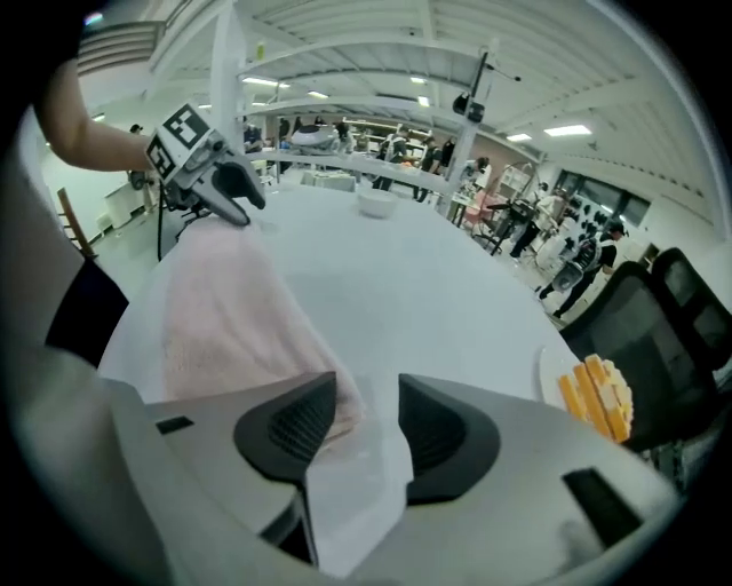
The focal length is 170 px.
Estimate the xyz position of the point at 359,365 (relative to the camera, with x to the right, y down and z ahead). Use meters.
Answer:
(-0.006, 0.068, 0.140)

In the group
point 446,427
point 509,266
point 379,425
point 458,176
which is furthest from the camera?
point 509,266

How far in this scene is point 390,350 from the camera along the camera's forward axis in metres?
0.155

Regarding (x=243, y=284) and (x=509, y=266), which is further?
(x=509, y=266)

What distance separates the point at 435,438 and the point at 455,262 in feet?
0.929

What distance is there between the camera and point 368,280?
0.717 ft

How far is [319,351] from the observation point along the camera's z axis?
0.139 meters

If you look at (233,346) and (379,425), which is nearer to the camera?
(379,425)

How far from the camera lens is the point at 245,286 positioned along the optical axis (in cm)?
17.5

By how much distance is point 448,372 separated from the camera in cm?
14.6

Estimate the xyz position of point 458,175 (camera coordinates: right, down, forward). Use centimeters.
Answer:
(54.6, -66.2, 85.2)

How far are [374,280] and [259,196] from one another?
0.228 meters

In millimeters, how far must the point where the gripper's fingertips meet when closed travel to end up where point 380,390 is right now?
42

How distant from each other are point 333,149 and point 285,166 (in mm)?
1079

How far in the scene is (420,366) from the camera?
0.482 ft

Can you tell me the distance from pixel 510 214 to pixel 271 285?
1778mm

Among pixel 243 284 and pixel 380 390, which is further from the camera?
pixel 243 284

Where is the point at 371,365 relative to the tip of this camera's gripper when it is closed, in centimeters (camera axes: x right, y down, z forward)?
(1.1, 1.6, 3.5)

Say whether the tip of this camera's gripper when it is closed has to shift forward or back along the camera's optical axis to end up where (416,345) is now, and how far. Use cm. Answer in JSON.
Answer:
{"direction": "forward", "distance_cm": 5.7}

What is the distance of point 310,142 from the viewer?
41.82 inches

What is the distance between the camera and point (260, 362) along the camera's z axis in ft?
0.431

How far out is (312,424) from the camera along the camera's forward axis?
0.079 m

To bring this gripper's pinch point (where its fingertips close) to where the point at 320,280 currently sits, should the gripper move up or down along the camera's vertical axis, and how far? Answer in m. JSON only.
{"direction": "up", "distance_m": 0.060}

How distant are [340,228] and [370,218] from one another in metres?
0.092

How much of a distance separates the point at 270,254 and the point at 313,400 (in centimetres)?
21.3

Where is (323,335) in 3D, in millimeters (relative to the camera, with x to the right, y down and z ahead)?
(-40, 45, 153)

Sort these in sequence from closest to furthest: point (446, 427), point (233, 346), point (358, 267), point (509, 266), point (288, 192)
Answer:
point (446, 427) → point (233, 346) → point (358, 267) → point (288, 192) → point (509, 266)
